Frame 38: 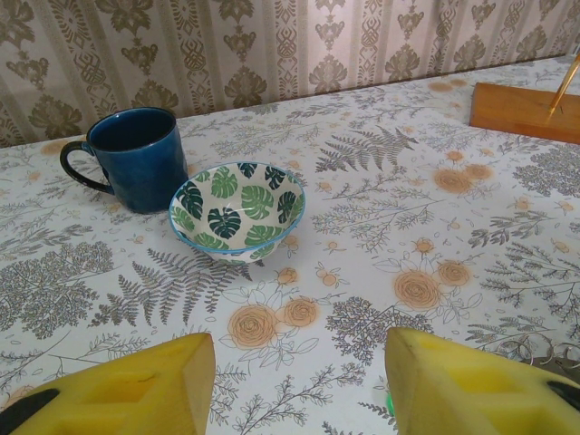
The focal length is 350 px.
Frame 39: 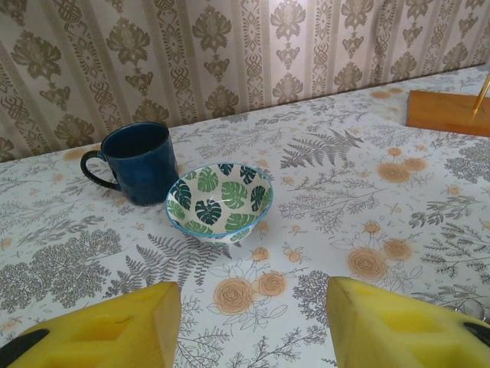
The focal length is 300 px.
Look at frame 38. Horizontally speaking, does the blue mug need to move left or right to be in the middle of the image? right
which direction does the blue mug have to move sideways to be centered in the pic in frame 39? right
